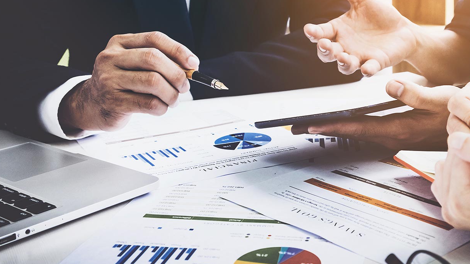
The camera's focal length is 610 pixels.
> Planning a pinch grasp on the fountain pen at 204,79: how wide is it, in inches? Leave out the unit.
0.4
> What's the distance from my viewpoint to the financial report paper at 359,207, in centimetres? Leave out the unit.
48.4
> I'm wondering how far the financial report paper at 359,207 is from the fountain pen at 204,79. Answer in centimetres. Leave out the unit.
23.3
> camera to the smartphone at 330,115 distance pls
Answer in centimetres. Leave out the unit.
55.6
